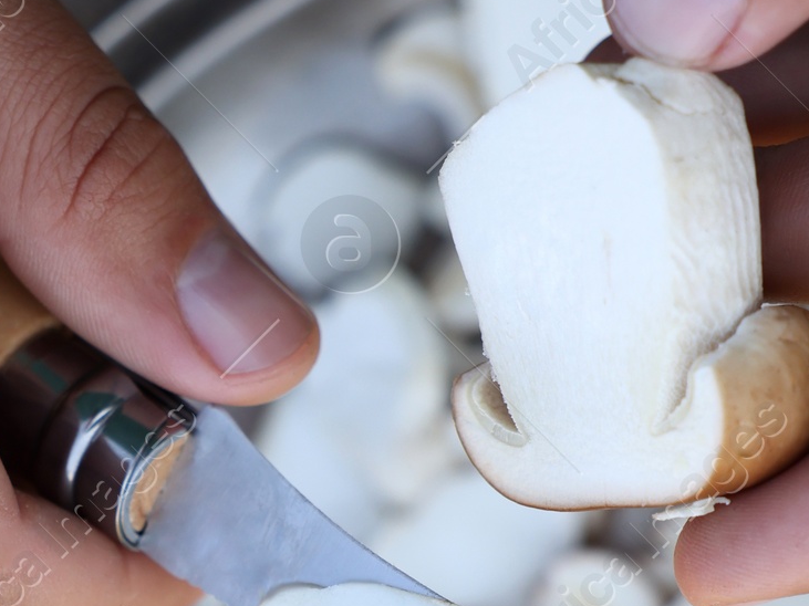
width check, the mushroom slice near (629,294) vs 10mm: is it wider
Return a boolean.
true
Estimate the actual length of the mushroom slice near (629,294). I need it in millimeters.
42mm
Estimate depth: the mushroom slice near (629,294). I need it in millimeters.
224mm
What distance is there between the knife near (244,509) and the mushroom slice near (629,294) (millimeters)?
41mm
